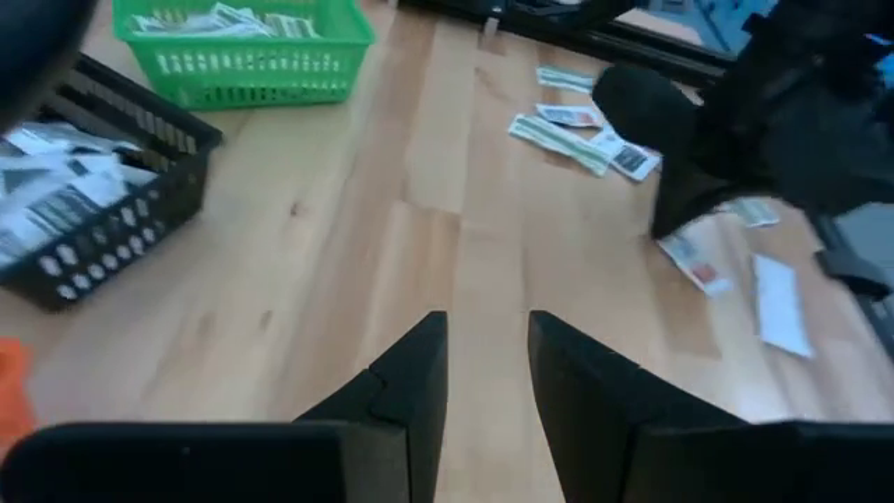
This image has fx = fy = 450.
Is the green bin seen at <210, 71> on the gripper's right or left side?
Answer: That's left.
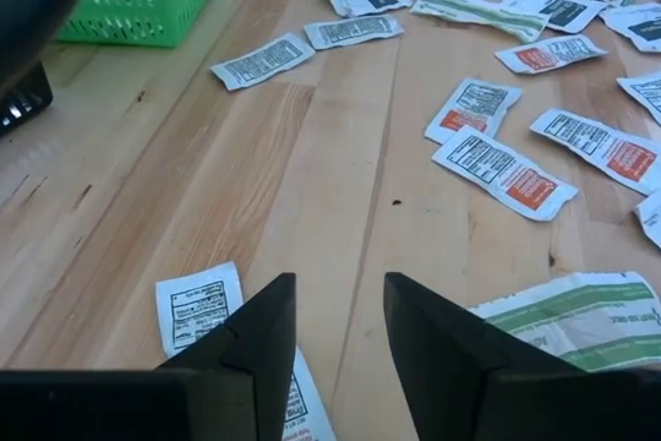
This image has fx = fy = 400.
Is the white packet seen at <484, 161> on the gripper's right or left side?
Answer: That's right.
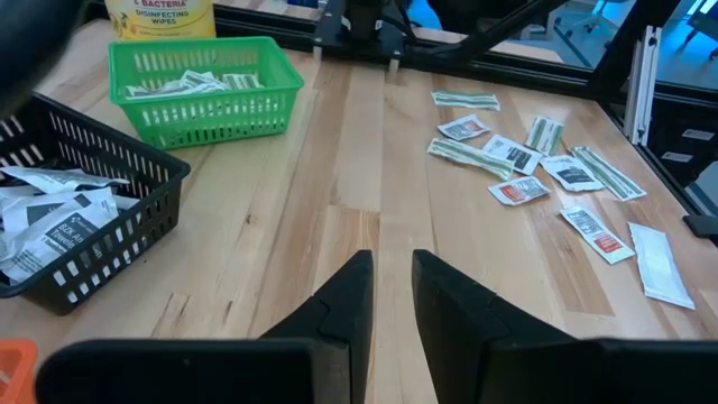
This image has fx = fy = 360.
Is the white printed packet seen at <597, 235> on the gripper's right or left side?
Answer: That's right.
